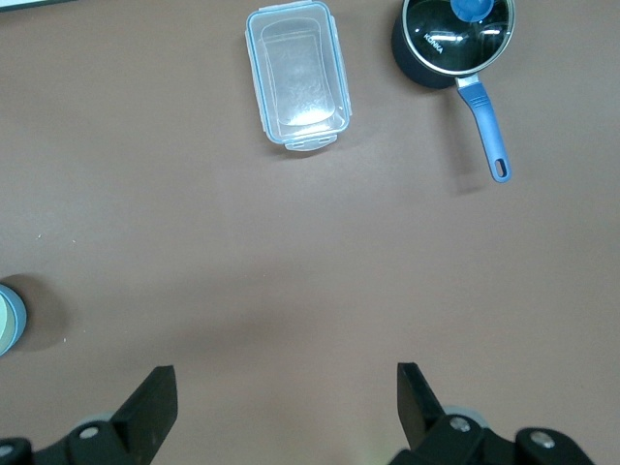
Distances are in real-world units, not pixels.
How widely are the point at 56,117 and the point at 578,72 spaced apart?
0.900 m

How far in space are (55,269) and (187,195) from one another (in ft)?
0.874

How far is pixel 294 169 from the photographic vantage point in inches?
25.43

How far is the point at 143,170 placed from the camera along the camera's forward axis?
0.638 metres

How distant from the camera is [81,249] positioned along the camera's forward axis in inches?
25.44

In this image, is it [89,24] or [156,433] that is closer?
[156,433]

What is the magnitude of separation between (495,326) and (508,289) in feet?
0.238

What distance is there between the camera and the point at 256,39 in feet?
1.973

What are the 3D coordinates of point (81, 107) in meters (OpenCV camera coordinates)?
(-0.389, -0.215, 0.627)

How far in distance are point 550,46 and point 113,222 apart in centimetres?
81.3

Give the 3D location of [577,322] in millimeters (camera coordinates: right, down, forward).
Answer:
(488, 162, 682)

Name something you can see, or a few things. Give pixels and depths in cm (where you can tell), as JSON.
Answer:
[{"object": "clear plastic container", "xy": [295, 86]}, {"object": "black saucepan", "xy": [454, 40], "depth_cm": 58.0}]

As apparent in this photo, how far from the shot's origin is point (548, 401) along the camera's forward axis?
691mm

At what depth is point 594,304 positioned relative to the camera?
68.1 cm

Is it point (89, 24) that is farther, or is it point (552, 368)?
point (552, 368)

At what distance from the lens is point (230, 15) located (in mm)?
623

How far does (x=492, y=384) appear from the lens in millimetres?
685

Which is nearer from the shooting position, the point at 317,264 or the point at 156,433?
the point at 156,433
